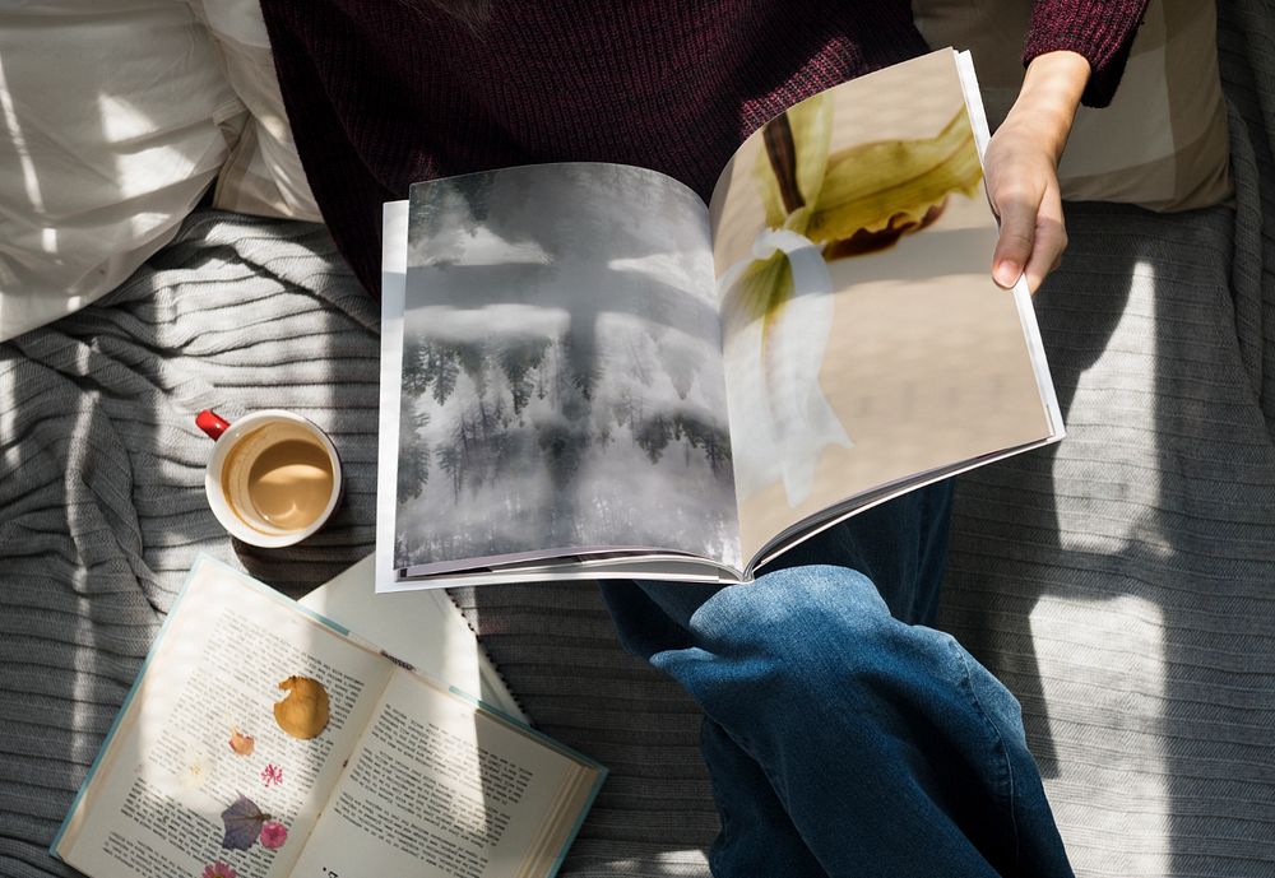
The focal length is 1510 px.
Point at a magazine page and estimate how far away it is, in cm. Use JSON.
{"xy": [865, 302], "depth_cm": 93.8}
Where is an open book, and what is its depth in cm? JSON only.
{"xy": [699, 345], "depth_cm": 100.1}
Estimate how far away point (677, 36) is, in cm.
104.7
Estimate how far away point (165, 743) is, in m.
1.275
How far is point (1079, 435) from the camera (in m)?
1.280
